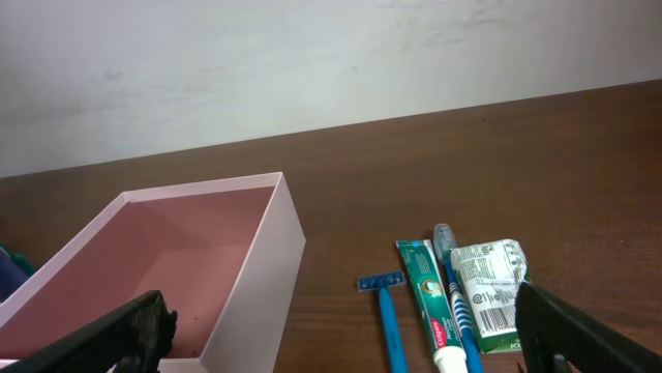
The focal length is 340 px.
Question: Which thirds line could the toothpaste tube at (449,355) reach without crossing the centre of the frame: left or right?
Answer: Right

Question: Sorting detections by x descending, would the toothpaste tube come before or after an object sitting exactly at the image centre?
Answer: Before

